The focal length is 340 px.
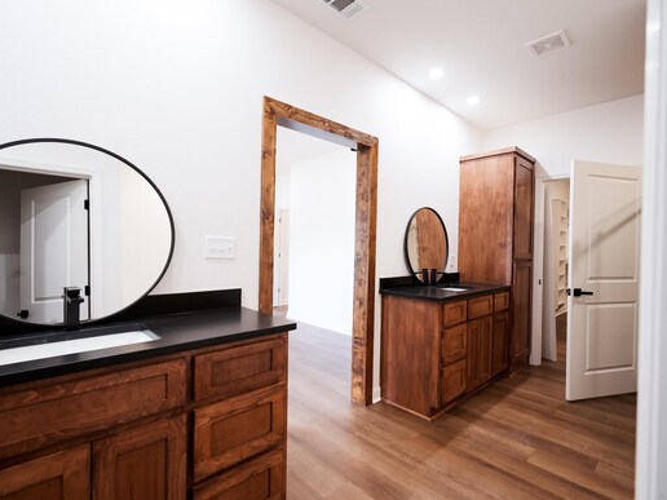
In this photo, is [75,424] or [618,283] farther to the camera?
[618,283]

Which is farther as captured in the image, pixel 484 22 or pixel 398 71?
pixel 398 71

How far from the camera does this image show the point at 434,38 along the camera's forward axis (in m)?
2.46

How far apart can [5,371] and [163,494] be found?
0.67 m

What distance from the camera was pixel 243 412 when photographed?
1402 mm

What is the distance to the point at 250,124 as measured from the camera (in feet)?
6.62

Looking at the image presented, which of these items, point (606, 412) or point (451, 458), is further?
point (606, 412)

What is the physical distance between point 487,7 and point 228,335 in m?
2.45

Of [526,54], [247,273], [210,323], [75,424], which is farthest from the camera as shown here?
[526,54]

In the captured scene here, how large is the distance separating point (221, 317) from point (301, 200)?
4244 millimetres

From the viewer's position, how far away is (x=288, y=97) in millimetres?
2215

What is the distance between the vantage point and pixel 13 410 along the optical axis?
3.12 ft

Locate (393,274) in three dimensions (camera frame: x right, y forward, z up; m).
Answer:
(0.52, 2.98, -0.21)

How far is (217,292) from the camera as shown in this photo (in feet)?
6.19

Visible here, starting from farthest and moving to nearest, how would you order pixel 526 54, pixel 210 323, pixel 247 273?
pixel 526 54 → pixel 247 273 → pixel 210 323

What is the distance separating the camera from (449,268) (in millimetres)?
3634

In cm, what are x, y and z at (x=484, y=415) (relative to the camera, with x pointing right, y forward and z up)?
(115, 260, -126)

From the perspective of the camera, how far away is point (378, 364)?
2.81m

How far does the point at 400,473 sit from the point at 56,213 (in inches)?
84.5

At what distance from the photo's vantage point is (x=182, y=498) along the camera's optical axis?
125 centimetres

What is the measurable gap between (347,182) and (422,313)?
112 inches

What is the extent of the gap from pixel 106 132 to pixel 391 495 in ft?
7.35

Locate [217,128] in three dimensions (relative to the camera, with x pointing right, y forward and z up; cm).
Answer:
(-64, 189, 67)
